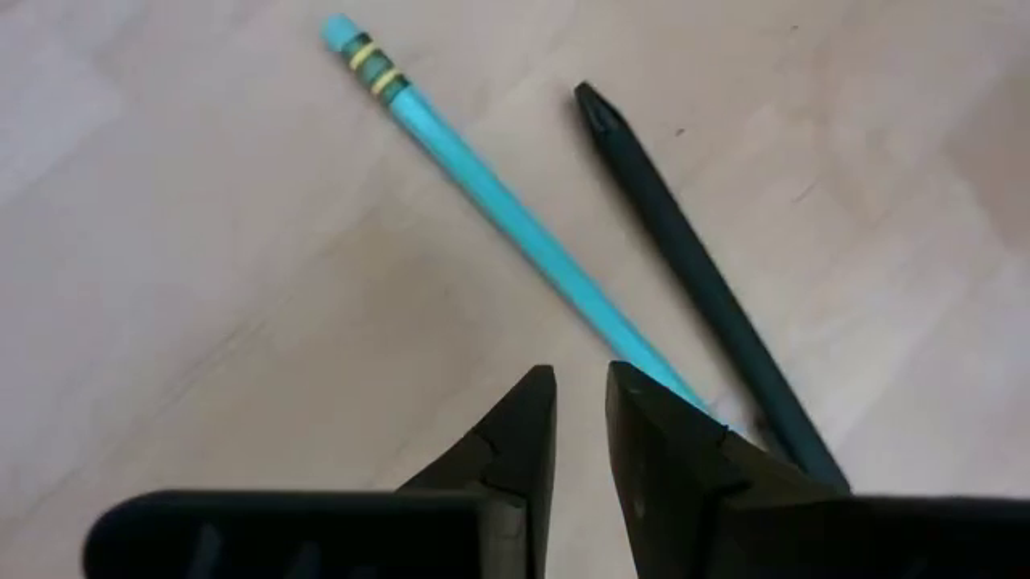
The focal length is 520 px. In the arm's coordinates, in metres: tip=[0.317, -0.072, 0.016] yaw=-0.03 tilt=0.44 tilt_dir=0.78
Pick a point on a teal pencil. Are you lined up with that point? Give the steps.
Teal pencil: pixel (482, 177)
Where the gripper would land: (533, 368)
Error right in the picture ≈ -0.014 m
Error up in the picture ≈ 0.045 m
Picture right, in the arm's axes = (cos(yaw), sin(yaw)) = (cos(-0.03), sin(-0.03)) = (1.000, -0.030)
Picture up, in the arm's axes = (-sin(yaw), cos(yaw)) = (0.030, 1.000)
Move = error right × picture right + error up × picture up = -0.014 × (1.000, -0.030) + 0.045 × (0.030, 1.000) = (-0.013, 0.045) m
Target = tip + move = (0.317, -0.072) + (-0.013, 0.045) = (0.304, -0.027) m
Length of the move = √((-0.013)² + 0.045²) = 0.047 m
Lined up (within 0.02 m)? 0.047 ≥ 0.02, so no
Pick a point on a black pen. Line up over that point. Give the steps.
Black pen: pixel (692, 264)
Where the gripper would land: (533, 368)
Error right in the picture ≈ 0.040 m
Error up in the picture ≈ 0.025 m
Picture right, in the arm's axes = (cos(yaw), sin(yaw)) = (cos(-0.03), sin(-0.03)) = (1.000, -0.030)
Picture up, in the arm's axes = (-sin(yaw), cos(yaw)) = (0.030, 1.000)
Move = error right × picture right + error up × picture up = 0.040 × (1.000, -0.030) + 0.025 × (0.030, 1.000) = (0.041, 0.024) m
Target = tip + move = (0.317, -0.072) + (0.041, 0.024) = (0.358, -0.048) m
Length of the move = √(0.041² + 0.024²) = 0.048 m
Already lined up (within 0.02 m)? 0.048 ≥ 0.02, so no
